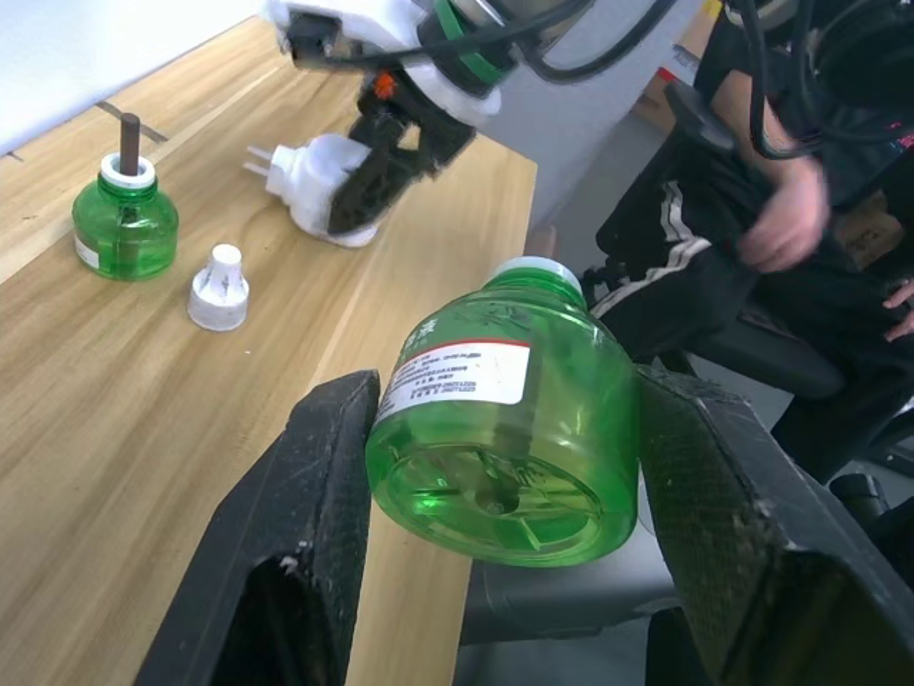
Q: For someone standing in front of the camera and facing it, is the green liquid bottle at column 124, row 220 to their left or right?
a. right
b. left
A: a
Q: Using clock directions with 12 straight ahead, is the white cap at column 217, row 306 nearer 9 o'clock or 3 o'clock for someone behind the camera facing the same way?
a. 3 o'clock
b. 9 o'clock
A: b
